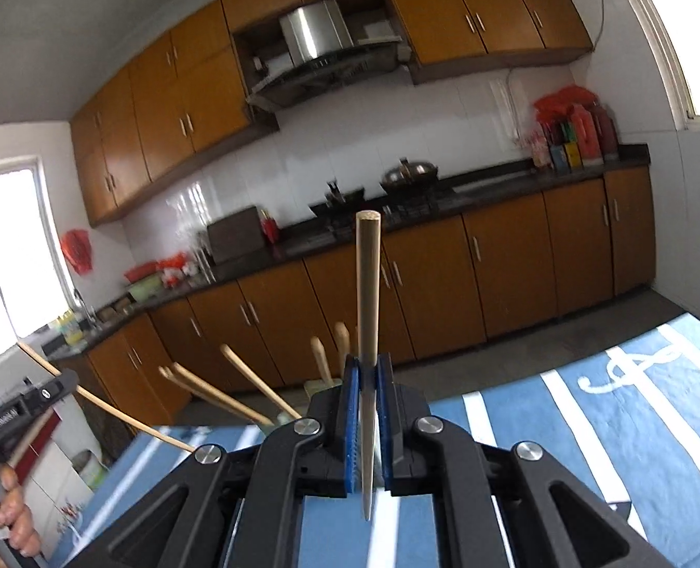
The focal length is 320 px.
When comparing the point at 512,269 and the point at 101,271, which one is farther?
the point at 101,271

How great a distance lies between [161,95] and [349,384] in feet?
7.27

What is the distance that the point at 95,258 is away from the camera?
192.2 centimetres

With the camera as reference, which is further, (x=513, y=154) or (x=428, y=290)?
(x=513, y=154)

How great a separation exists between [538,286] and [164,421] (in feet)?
7.50

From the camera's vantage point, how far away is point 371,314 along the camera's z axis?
10.2 cm

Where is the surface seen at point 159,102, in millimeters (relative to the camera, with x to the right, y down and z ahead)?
(-1226, -1133, 1522)

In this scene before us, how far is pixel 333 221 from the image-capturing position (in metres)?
1.73

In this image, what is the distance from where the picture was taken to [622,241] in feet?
4.01

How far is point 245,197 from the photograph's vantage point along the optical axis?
2.06 meters

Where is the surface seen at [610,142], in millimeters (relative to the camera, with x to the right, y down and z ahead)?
(1471, -817, 1240)

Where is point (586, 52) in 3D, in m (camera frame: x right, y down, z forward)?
(1.384, -1.400, 1.129)

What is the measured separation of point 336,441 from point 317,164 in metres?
2.02

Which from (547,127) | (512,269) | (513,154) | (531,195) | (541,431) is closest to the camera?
(541,431)

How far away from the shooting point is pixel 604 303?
1.44 m

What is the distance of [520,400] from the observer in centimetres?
40.3

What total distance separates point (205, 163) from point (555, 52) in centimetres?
234.5

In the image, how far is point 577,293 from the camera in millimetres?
1371

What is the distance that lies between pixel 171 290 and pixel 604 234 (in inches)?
101.87

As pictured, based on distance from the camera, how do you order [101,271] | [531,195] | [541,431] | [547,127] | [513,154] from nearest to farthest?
[541,431], [531,195], [547,127], [513,154], [101,271]

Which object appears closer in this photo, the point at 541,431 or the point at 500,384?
the point at 541,431

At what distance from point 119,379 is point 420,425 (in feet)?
6.43

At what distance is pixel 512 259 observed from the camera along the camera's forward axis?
4.500 ft
